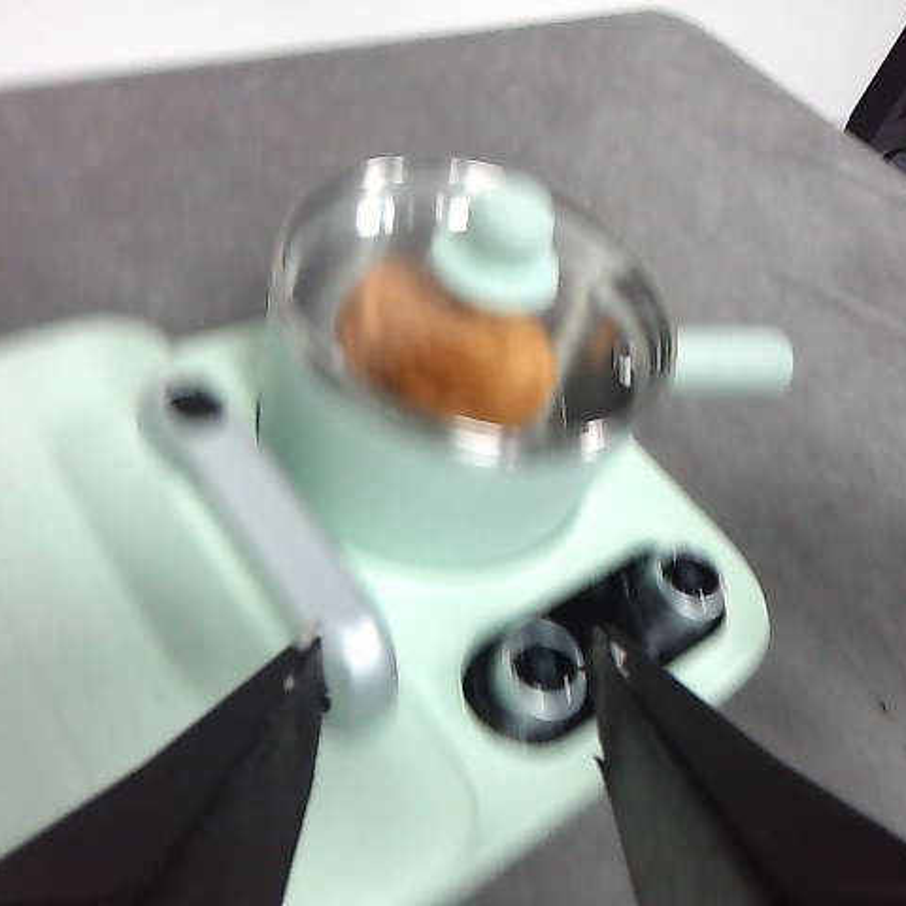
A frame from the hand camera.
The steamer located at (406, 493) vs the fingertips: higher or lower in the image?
higher
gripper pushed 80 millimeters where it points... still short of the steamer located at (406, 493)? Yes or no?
yes
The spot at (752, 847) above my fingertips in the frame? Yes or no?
no
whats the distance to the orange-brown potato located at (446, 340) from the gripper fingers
roughly 214 millimeters
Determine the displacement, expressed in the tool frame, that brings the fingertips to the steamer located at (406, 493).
left 20 millimeters / down 49 millimeters / forward 177 millimeters
